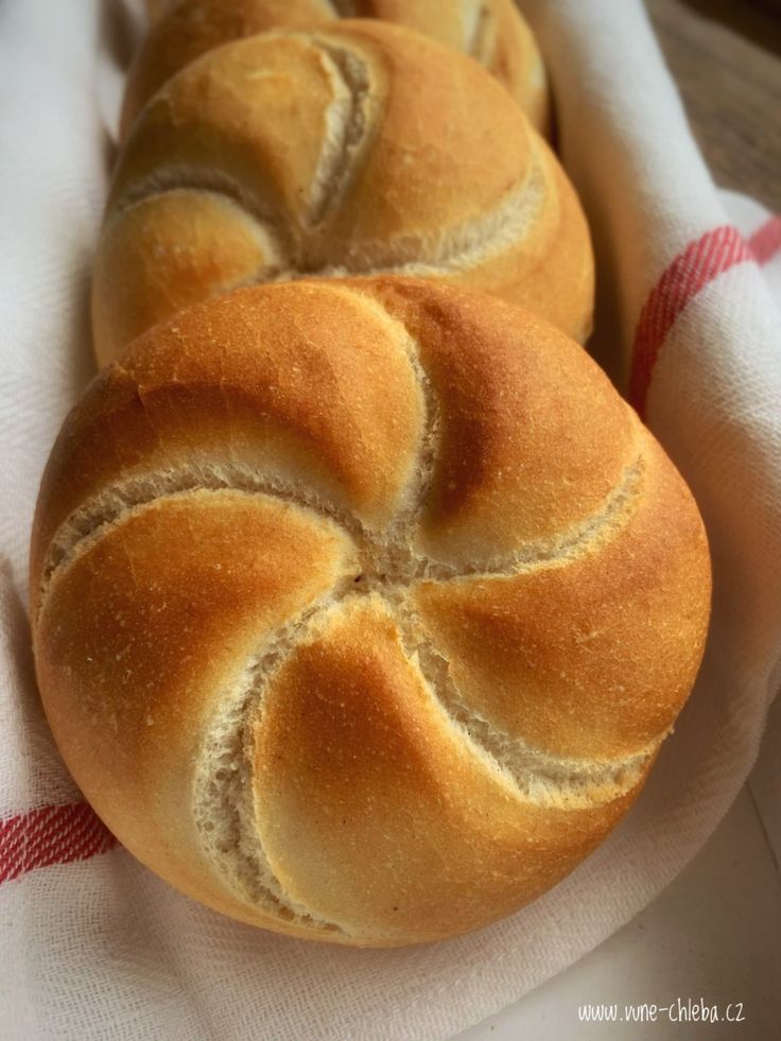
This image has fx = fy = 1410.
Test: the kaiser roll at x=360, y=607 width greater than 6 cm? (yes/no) Yes
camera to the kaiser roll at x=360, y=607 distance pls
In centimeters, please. 20.4
